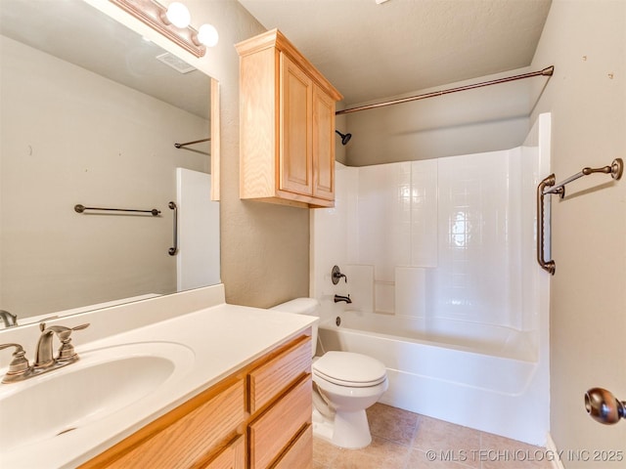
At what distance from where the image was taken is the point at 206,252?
55.8 inches

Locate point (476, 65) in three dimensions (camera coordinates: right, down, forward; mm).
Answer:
(1333, -1373, 2350)

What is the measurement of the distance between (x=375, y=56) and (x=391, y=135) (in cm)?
87

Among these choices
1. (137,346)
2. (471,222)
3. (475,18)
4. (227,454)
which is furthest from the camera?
(471,222)

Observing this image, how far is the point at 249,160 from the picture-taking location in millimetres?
1514

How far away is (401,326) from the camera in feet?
8.56

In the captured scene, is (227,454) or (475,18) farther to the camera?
(475,18)

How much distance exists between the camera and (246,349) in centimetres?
89

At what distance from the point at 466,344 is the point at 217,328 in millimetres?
2131

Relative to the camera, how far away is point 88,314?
0.94 m

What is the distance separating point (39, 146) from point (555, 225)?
223 cm

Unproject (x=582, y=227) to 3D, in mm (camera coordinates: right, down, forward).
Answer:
(1073, -29, 1150)

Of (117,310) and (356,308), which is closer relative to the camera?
(117,310)

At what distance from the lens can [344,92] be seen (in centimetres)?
277

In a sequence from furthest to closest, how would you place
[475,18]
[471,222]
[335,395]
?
1. [471,222]
2. [475,18]
3. [335,395]

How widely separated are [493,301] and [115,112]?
275 centimetres

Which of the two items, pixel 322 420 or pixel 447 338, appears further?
pixel 447 338

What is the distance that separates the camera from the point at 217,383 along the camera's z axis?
2.48ft

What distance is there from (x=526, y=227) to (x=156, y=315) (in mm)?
2457

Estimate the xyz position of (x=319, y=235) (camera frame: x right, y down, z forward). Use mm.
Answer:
(53, 12, 2406)

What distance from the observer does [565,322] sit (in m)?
1.35

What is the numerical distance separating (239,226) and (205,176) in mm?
322

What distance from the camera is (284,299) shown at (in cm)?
198
